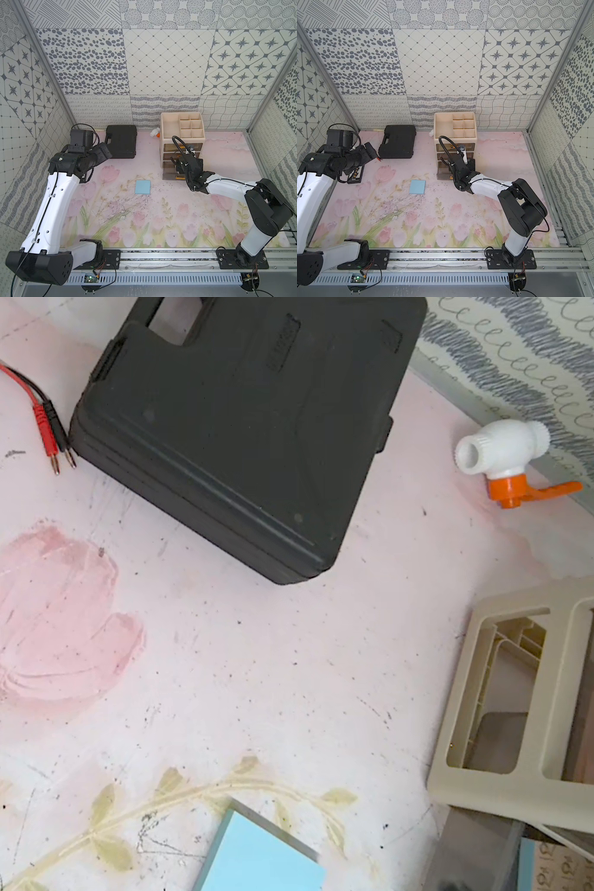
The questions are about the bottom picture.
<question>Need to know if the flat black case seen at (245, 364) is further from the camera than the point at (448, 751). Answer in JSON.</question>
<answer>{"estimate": false}</answer>
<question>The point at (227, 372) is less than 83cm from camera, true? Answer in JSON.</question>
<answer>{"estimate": true}</answer>
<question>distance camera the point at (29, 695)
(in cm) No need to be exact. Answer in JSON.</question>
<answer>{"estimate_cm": 33}</answer>
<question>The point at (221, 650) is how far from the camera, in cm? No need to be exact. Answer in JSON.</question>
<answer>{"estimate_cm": 40}</answer>
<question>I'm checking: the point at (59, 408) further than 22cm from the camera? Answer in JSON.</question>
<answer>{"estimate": true}</answer>
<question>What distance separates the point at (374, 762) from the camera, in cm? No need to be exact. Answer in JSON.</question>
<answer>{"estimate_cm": 45}</answer>
